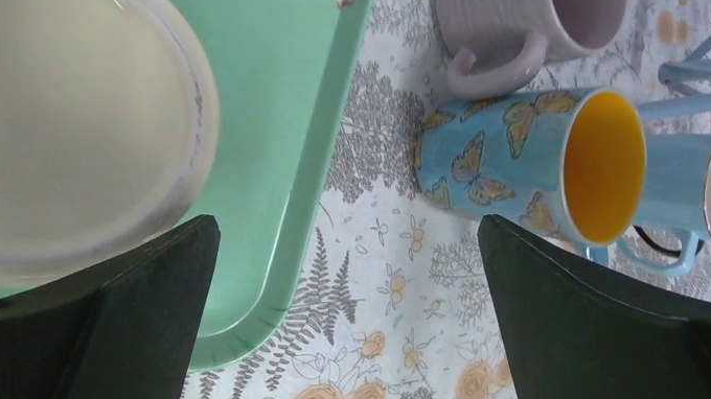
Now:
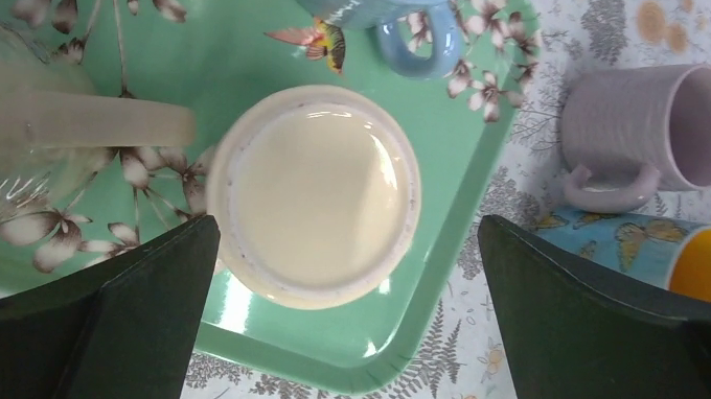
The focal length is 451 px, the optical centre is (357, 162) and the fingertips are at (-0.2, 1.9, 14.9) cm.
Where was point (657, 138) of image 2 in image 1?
out of view
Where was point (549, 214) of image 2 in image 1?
[435, 112]
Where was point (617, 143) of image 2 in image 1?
[496, 12]
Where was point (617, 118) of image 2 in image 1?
out of view
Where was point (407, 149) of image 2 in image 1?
[184, 35]
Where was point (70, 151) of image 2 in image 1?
out of view
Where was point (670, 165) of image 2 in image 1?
[556, 26]
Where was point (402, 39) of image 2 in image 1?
out of view
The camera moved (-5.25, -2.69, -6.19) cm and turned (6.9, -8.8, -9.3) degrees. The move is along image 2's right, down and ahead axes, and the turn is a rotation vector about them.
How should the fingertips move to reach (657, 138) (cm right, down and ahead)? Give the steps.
In image 1: out of view, so can't triangulate
Depth: about 30.1 cm
Right of the camera: about 20.2 cm
Down from the camera: about -1.6 cm
Offset = (right, down, depth) - fingertips = (20.2, -1.6, 30.1) - (-0.2, 1.9, 14.9) = (20.4, -3.5, 15.2) cm
Is that point where the fingertips would close? no
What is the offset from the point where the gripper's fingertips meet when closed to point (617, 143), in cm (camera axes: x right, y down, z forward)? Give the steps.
In image 1: (496, 12)
Lens distortion: small
With the camera's turn undone = (496, 12) rotated by (-6.9, 8.8, 9.3) degrees = (590, 93)
Shift in y = 93 - 143 = -50 px
Pixels from centre = 93 - 162 = -69 px
Depth = (focal length * move down - pixels from centre * move ahead) / shift = (451 * (-2.69) - (-69) * (-6.19)) / (-50) = (-1213.19 - 427.11) / (-50) = -1640.3 / (-50) = 32.8 cm
Right of the camera: about 19.1 cm
Down from the camera: about -1.4 cm
Offset = (right, down, depth) - fingertips = (19.1, -1.4, 32.8) - (-0.2, 1.9, 14.9) = (19.3, -3.3, 17.9) cm
Is that point where the fingertips would close? no
